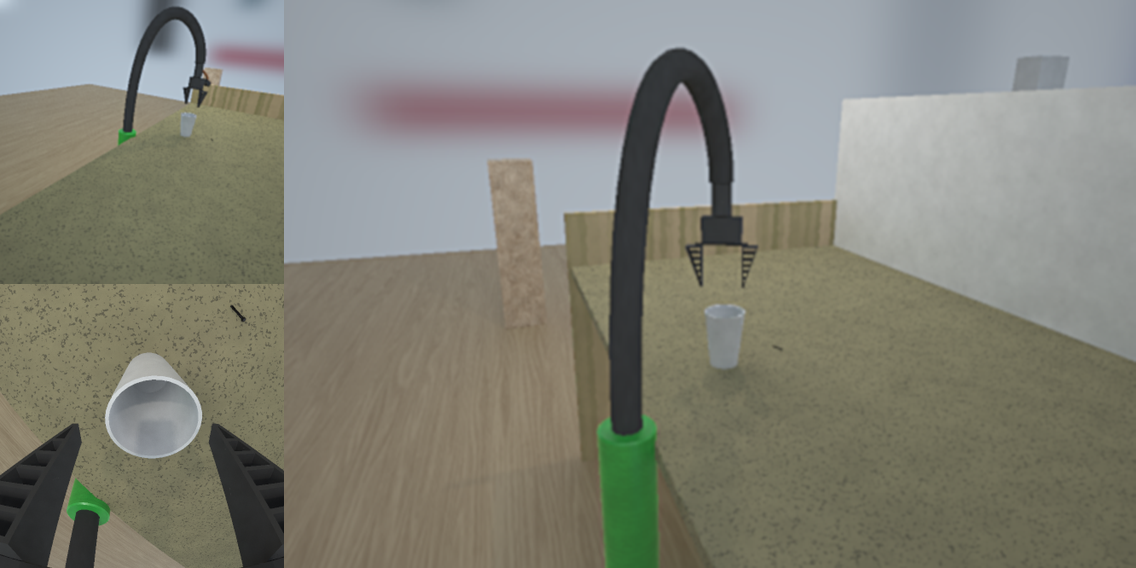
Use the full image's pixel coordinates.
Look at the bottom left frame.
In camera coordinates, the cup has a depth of 24.7 cm.
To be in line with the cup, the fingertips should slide 0.9 cm right.
